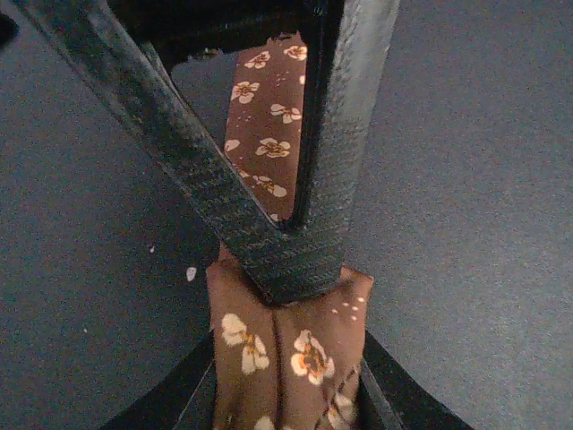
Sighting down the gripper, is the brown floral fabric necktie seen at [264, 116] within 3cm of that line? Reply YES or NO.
NO.

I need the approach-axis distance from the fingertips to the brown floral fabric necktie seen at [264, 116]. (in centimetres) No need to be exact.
5

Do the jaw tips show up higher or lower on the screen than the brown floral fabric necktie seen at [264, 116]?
Lower.

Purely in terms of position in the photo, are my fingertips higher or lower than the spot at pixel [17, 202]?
Lower.

